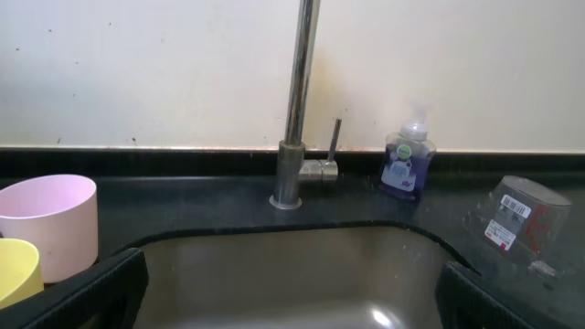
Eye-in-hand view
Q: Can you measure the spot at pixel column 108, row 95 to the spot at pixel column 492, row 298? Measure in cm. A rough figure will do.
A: 48
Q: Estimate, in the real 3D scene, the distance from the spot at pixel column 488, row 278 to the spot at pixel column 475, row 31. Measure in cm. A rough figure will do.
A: 42
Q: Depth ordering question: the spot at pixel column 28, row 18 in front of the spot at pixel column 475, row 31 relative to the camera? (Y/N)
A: Y
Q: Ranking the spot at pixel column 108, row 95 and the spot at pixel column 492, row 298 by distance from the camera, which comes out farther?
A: spot at pixel column 108, row 95
